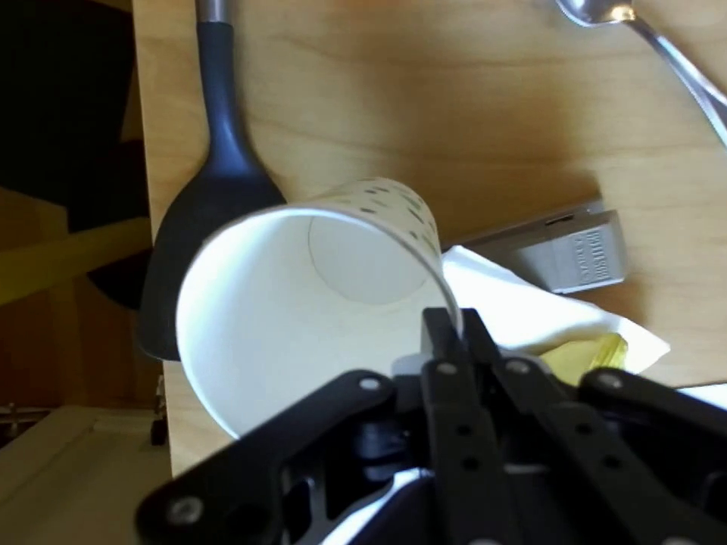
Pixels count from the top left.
the black spatula located at column 217, row 200 depth from viewpoint: 321 mm.
the stapler located at column 577, row 254 / the table located at column 472, row 114 distance: 101 mm.
camera range to the table located at column 472, row 114: 314 mm.
range to the stapler located at column 577, row 254: 269 mm.
depth at point column 304, row 467: 98 mm.
point column 673, row 183 camera distance: 314 mm.
point column 39, row 499 depth from viewpoint: 860 mm.
point column 611, row 295 camera range: 329 mm.
